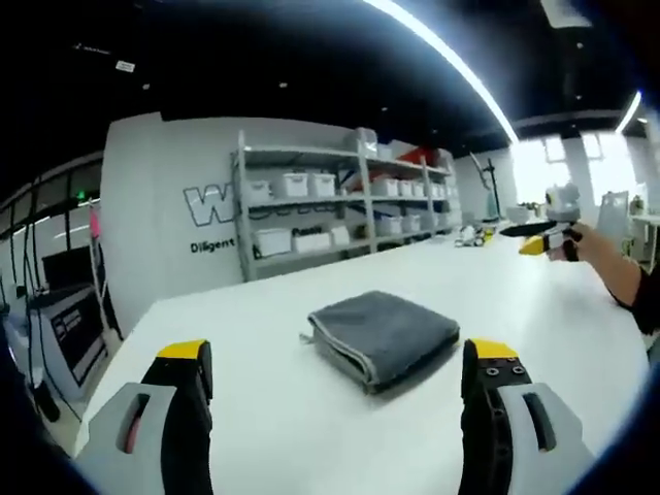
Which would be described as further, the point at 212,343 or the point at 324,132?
the point at 324,132

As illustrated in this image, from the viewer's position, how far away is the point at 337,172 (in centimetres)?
319.6

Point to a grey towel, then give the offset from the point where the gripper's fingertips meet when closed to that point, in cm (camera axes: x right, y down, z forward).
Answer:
(384, 335), offset (6.5, 5.9, 12.8)

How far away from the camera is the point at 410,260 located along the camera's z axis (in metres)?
0.947

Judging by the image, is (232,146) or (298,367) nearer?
(298,367)

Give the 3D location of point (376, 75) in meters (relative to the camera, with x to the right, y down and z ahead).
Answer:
(0.556, -2.215, 2.163)

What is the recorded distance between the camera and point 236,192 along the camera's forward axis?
2.364m

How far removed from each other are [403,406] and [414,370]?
0.059 m

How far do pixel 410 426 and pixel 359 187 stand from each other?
11.092ft

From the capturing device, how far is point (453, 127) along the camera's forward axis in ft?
11.768

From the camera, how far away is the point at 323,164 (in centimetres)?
284.6

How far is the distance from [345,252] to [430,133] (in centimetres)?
316.7

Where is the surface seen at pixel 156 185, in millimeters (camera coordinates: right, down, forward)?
(-1999, -696, 1791)

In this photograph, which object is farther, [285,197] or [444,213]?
[444,213]

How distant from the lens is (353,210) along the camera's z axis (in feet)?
11.020

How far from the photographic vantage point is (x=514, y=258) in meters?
0.633

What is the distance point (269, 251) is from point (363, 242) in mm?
1139

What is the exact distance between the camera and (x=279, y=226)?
107.00 inches

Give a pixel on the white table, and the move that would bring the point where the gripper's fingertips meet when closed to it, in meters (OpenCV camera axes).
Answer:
(258, 413), offset (-0.082, 0.136, 0.059)
